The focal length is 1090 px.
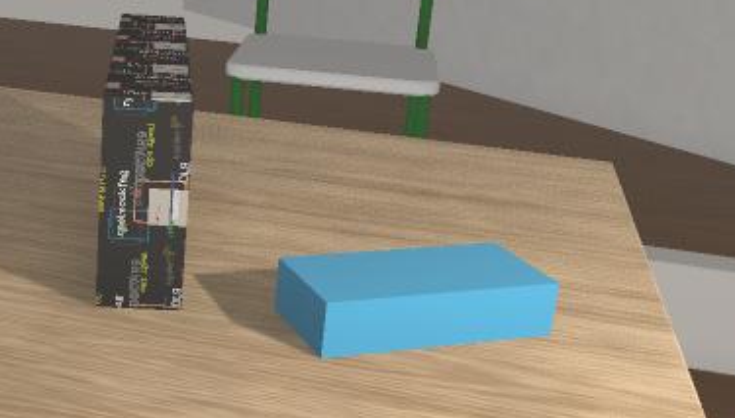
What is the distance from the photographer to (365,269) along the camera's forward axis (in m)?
0.465

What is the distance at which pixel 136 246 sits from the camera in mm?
447

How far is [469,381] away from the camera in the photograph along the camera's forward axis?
433 millimetres

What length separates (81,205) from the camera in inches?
22.50

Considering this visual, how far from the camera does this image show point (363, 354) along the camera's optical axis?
44.4 cm

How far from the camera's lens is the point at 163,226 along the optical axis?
0.446 m

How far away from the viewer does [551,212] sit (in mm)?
650

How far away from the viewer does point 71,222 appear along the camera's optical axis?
0.545 meters

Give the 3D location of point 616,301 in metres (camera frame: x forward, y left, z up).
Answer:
(0.532, -0.113, -0.043)

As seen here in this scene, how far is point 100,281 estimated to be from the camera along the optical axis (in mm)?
449
